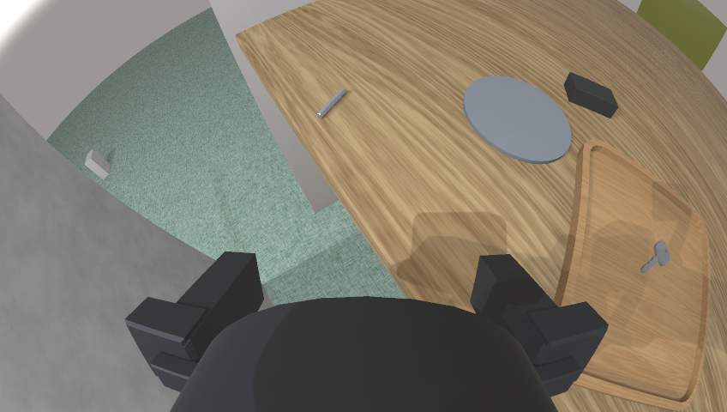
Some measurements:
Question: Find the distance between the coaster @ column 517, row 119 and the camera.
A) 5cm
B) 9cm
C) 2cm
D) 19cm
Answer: D)

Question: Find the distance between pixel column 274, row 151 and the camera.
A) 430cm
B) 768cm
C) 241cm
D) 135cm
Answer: D)

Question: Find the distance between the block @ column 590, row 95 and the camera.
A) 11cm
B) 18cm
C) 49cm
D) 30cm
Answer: B)

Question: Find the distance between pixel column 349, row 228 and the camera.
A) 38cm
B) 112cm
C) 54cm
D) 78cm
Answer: B)

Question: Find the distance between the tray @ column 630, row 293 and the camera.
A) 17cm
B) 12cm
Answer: B)

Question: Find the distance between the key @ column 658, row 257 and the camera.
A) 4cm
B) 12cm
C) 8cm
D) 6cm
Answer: B)

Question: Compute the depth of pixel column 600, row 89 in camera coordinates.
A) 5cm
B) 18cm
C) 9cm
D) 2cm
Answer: B)

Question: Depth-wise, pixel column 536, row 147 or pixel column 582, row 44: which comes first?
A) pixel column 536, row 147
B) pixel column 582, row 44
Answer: A)

